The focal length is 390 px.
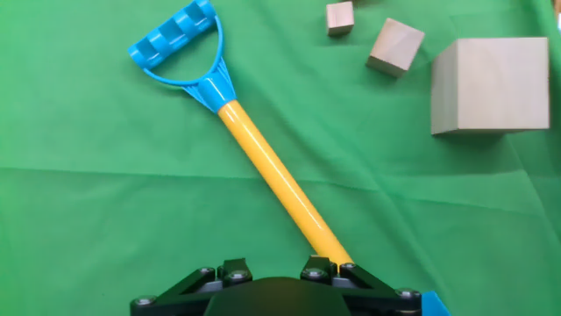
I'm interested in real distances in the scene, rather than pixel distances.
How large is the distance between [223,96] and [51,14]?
17.3cm

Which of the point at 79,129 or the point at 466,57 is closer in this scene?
the point at 466,57

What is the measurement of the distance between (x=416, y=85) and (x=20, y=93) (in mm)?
334

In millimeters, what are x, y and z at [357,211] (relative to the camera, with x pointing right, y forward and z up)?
(61, 323, -47)

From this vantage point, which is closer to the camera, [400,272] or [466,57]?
[466,57]

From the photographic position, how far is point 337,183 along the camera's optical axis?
1.064 ft

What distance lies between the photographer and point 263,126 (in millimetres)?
329

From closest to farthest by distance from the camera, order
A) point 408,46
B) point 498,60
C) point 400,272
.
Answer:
1. point 498,60
2. point 408,46
3. point 400,272

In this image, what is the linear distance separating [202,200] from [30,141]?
0.156 meters

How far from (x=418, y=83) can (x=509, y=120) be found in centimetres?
8.1

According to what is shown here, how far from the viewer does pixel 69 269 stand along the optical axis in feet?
1.096

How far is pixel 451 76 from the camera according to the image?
278 mm

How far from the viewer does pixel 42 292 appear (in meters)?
0.335

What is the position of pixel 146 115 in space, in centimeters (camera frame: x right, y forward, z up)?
(-11.4, 33.4, 3.3)

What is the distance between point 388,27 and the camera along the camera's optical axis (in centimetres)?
29.6

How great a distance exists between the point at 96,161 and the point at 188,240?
0.102 metres

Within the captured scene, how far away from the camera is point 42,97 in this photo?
0.339 m

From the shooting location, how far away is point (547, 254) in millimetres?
312

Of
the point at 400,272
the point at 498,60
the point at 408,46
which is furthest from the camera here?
the point at 400,272

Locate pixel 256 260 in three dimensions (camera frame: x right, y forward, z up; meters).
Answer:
(-0.022, 0.327, -0.087)

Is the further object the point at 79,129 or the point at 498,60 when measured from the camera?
the point at 79,129

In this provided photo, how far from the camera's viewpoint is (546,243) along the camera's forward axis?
31.2cm

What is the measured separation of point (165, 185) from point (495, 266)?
10.81 inches
